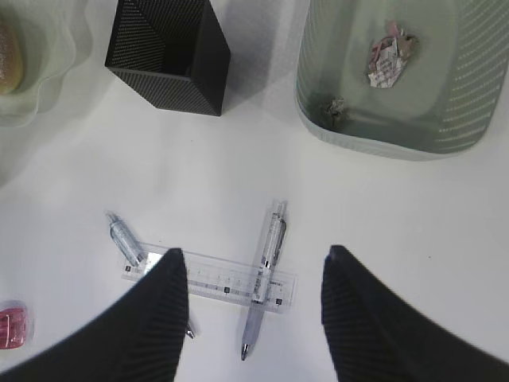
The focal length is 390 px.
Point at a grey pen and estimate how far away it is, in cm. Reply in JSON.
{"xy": [276, 232], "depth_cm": 37.5}
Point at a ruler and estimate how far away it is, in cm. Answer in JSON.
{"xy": [218, 278], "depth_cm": 37.7}
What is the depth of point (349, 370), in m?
0.09
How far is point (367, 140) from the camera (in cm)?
30.6
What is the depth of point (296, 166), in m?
0.39
